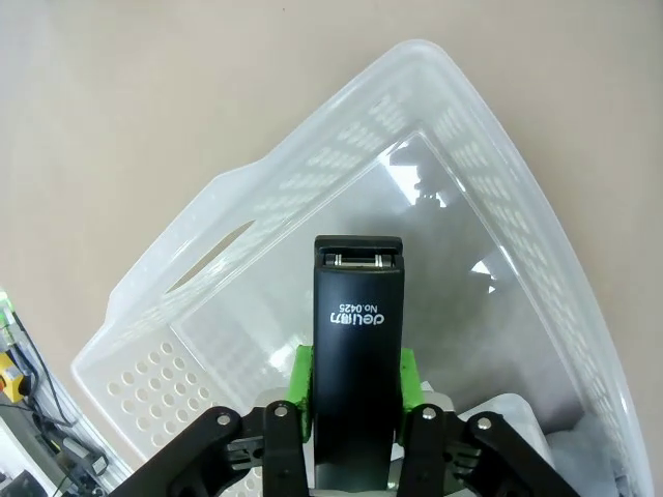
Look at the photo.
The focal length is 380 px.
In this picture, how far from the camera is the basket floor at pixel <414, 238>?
It's 6.6 inches away.
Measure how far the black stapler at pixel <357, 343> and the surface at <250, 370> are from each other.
Estimated: 5.6 inches.
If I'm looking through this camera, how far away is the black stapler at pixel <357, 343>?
That's 4.1 inches.
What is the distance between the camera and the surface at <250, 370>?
The depth is 8.9 inches.
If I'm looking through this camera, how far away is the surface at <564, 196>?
Its depth is about 5.4 inches.
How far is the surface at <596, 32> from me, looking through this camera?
Around 4.3 inches.
